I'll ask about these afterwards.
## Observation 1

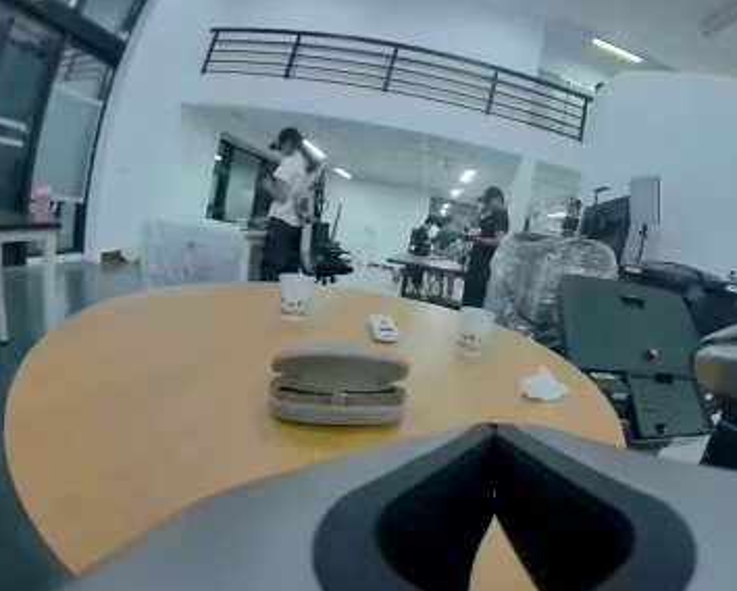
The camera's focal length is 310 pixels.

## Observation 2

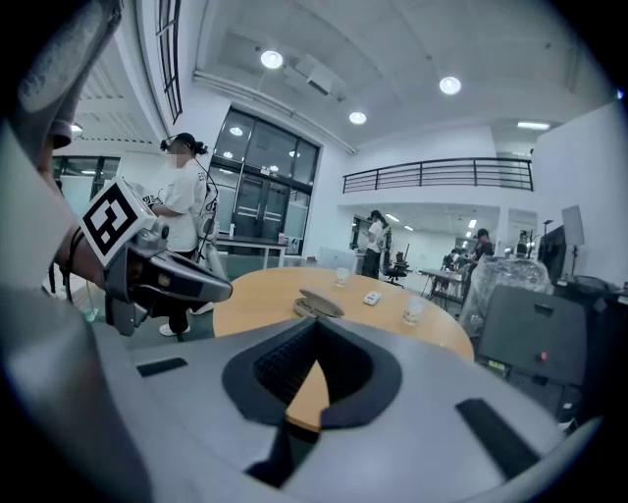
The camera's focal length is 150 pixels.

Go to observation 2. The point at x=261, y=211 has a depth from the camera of 4.47 metres.
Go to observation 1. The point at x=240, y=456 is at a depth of 0.30 metres.
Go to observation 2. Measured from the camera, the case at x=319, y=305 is 0.43 metres away.
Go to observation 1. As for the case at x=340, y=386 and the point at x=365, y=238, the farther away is the point at x=365, y=238.
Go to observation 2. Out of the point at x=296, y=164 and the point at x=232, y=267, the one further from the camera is the point at x=296, y=164.
